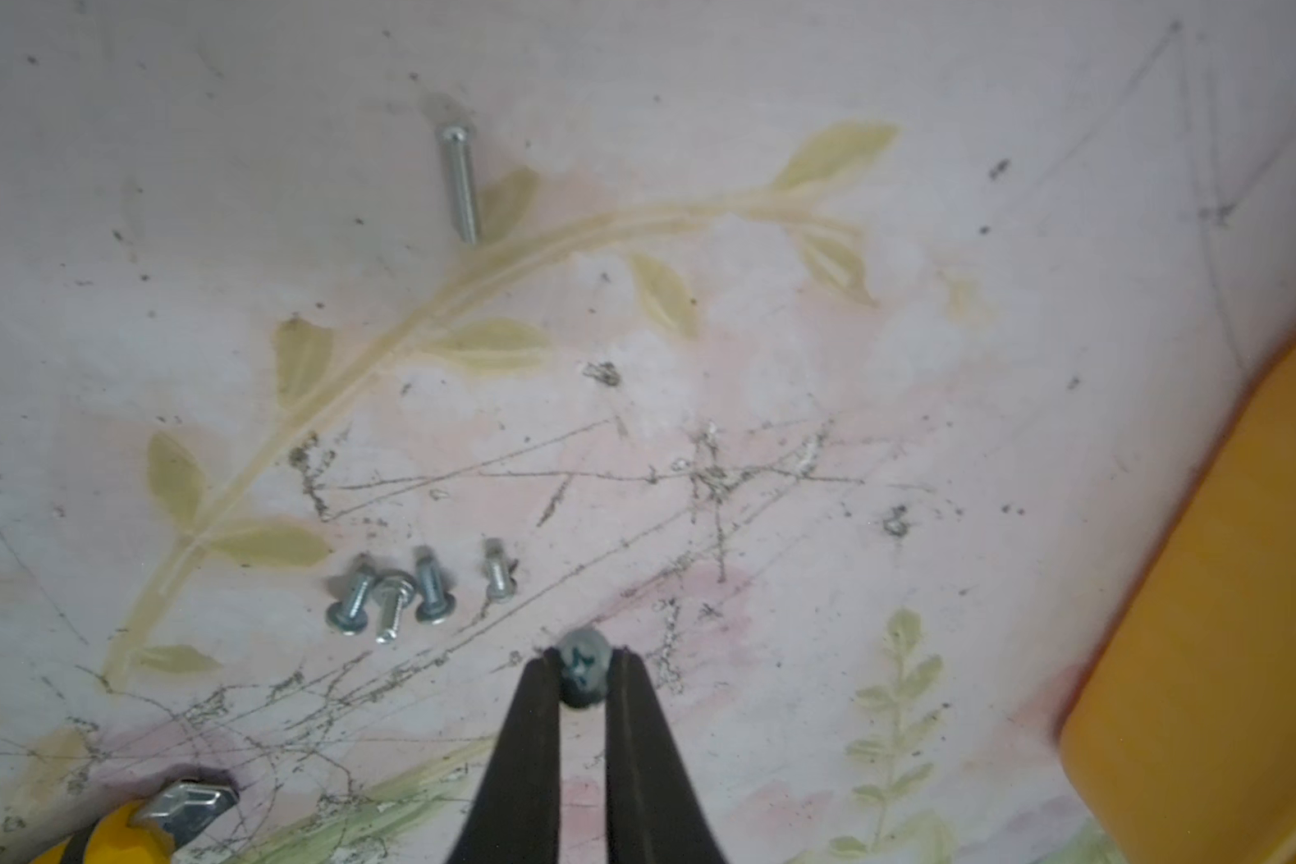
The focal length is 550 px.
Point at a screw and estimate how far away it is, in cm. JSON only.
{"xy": [436, 608], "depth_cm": 15.6}
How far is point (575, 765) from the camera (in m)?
0.21
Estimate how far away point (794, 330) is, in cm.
14.3
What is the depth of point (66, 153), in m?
0.10
